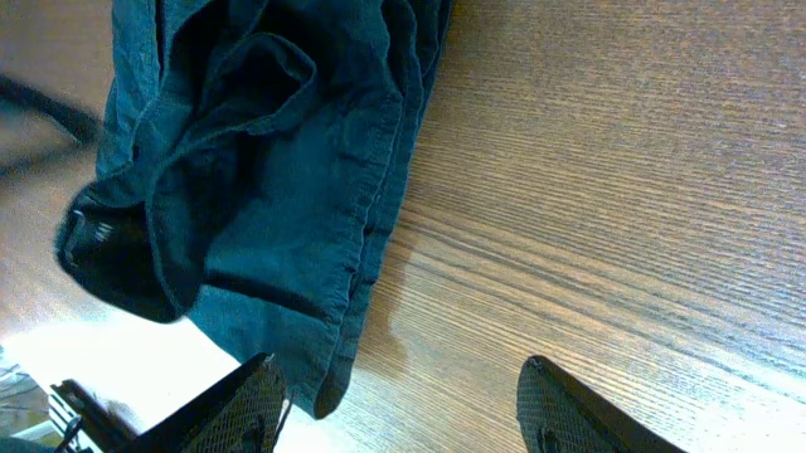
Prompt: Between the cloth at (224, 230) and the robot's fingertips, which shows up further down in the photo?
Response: the robot's fingertips

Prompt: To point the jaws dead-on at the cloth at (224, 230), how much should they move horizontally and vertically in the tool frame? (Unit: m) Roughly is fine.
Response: left 0.12, down 0.05

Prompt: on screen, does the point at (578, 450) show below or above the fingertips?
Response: below

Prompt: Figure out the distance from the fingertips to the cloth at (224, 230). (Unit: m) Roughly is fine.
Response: 0.23

